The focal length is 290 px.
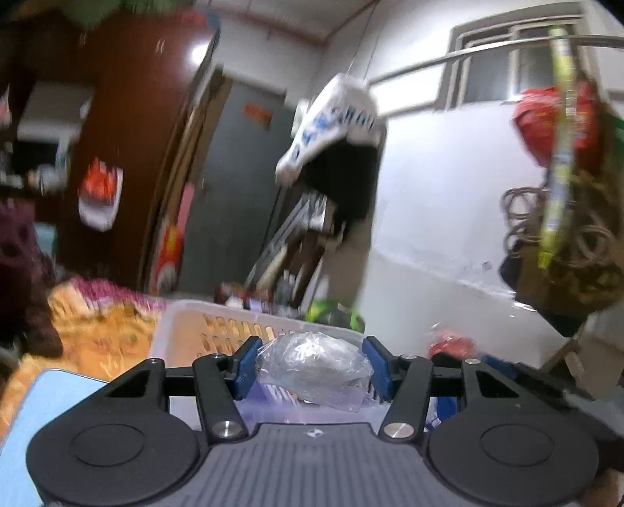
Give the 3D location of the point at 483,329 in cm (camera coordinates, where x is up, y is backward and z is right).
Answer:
(-15.3, -72.6, 49.6)

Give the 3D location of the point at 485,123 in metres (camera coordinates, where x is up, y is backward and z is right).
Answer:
(0.546, -0.790, 0.620)

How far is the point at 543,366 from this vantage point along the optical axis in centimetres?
50.5

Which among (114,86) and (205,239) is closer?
(114,86)

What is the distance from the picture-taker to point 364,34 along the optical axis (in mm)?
1702

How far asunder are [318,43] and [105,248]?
2844 mm

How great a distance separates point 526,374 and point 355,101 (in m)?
1.347

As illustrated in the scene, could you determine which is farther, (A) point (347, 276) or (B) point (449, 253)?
(A) point (347, 276)

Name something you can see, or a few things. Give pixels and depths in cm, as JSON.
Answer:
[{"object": "white basket", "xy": [183, 323], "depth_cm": 31.3}]

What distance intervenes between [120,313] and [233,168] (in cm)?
185.0

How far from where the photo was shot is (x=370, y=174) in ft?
4.306

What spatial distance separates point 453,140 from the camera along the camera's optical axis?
0.926 m

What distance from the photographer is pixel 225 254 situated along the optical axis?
8.417 feet

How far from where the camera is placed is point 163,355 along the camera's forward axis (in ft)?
0.653

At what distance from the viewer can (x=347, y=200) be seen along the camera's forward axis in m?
1.257

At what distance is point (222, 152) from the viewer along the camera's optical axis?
7.496 ft

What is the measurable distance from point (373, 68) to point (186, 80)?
1.381 metres

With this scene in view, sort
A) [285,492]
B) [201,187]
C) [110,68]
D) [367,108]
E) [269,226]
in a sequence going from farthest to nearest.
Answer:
[269,226], [201,187], [110,68], [367,108], [285,492]
